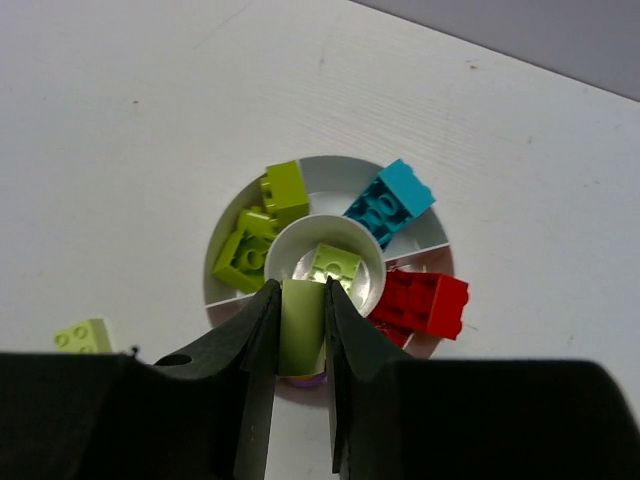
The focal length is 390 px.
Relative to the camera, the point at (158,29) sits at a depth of 367 mm.
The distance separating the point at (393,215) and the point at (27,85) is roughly 372 mm.
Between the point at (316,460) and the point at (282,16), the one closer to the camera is the point at (316,460).
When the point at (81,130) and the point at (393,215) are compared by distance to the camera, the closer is the point at (393,215).
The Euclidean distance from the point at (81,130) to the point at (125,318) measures 178 mm.
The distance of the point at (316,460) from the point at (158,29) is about 404 mm.
